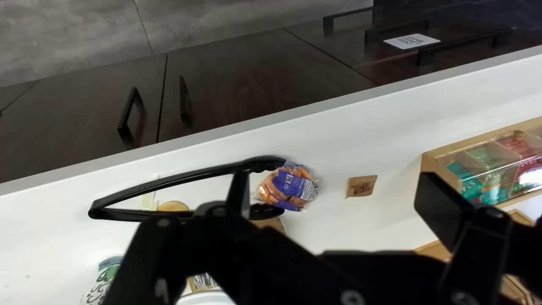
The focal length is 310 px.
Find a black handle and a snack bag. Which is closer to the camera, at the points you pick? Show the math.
Black handle: at (499, 36), depth ≈ 67.1 cm
Snack bag: at (286, 189), depth ≈ 51.0 cm
Depths: 51.0 < 67.1
Closer to the camera: snack bag
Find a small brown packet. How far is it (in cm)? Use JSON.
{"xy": [360, 187], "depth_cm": 59.7}
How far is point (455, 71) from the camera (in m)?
0.529
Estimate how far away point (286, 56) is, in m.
0.816
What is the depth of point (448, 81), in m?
0.518
